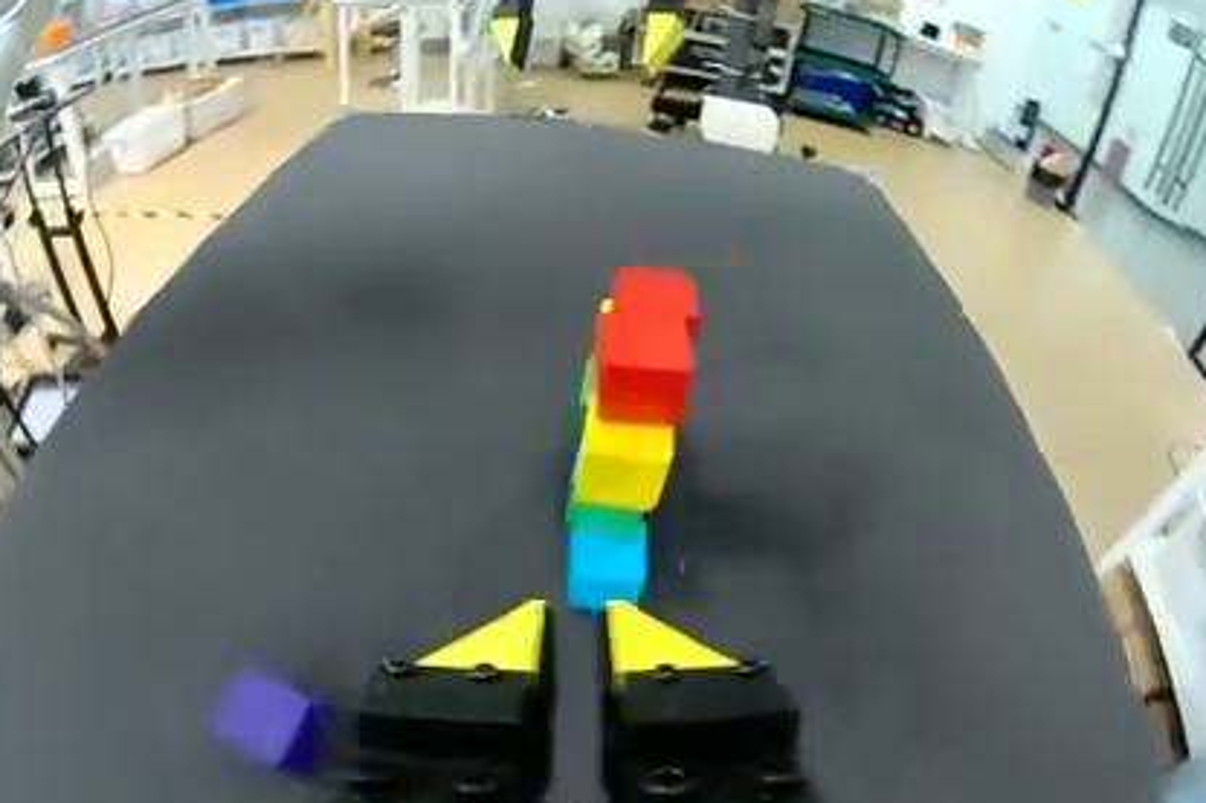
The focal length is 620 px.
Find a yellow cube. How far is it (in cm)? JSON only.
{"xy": [621, 465], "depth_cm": 21.9}
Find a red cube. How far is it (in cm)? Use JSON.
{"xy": [642, 349], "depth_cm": 20.7}
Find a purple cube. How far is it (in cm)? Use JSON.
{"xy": [268, 717], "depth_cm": 17.2}
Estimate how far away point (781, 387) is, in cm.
38.5
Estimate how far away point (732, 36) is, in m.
2.268
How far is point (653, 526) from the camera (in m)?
0.296
